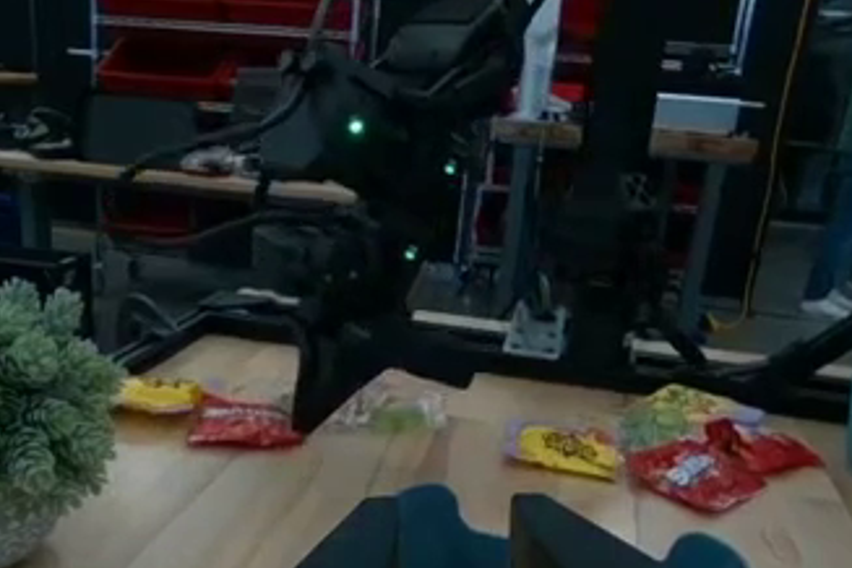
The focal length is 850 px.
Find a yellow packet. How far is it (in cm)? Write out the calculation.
Position in the image: (564, 449)
Endpoints: (510, 439), (618, 457)
Span in the image = sqrt((618 - 510)**2 + (457 - 439)**2) = 109 px
True span ~ 7.6 cm
Depth = focal length * true span / span in the image = 850 * 7.6 / 109 = 59.3 cm
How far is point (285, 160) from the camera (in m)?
0.47
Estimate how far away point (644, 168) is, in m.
0.67
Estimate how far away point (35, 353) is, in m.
0.36
